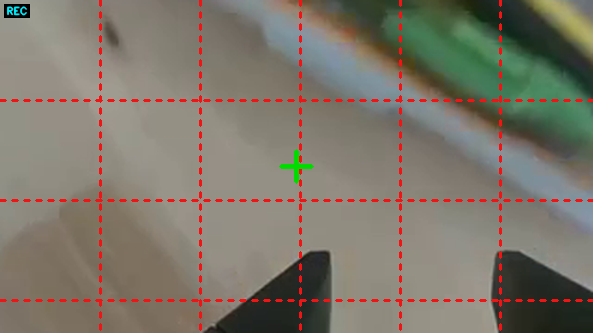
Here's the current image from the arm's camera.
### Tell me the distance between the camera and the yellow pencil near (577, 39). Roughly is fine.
131 mm.

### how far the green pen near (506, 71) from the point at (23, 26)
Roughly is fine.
104 mm.

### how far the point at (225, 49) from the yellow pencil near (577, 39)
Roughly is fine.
80 mm.

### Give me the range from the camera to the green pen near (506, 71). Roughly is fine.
129 mm.

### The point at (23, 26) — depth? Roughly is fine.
133 mm.

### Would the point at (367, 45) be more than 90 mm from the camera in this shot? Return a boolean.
True

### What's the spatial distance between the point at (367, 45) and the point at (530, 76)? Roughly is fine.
38 mm.

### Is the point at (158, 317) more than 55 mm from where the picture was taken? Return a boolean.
True

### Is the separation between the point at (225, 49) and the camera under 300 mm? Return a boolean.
True

